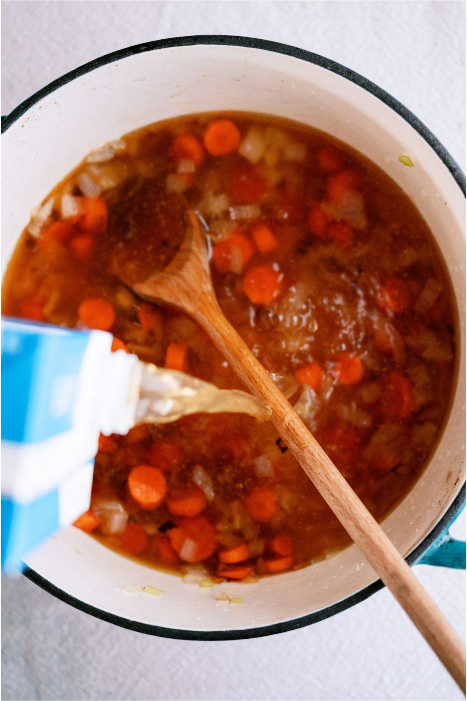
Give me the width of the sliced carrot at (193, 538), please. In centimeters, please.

Probably around 2.3 centimeters.

